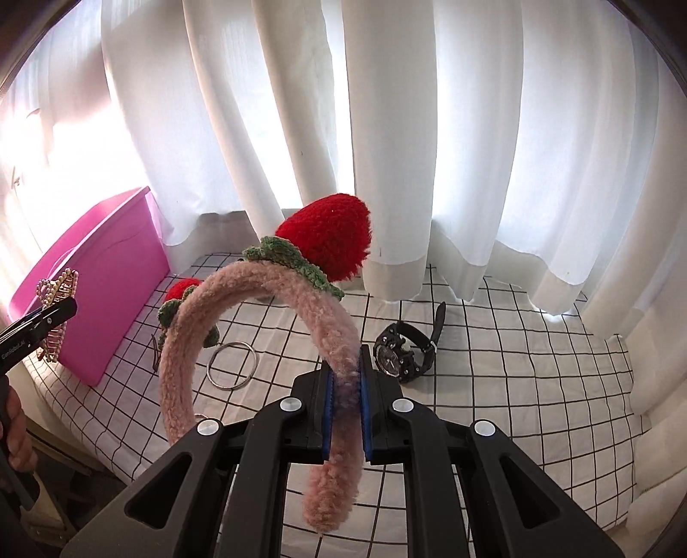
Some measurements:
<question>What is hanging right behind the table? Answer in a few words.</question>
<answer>White curtains</answer>
<question>Next, the distance between the black watch @ column 403, row 351 and point column 267, row 83.</question>
<answer>38.9 centimeters</answer>
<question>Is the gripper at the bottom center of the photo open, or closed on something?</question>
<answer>It is closed on something.</answer>
<question>What's the z-distance of point column 513, row 416 from the camera?</question>
<answer>23.2 centimeters</answer>
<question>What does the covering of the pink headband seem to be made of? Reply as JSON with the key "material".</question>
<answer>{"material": "fluffy fabric"}</answer>
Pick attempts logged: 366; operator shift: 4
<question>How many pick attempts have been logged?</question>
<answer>366 pick attempts have been logged.</answer>
<question>Depth reading at the black watch @ column 403, row 351?</question>
<answer>25.7 centimeters</answer>
